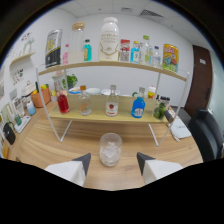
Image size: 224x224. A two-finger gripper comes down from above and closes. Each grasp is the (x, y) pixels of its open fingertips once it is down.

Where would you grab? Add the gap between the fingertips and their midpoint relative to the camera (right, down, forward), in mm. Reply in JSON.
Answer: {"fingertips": [[96, 146], [124, 147]], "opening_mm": 82, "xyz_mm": [-4, 102, 244]}

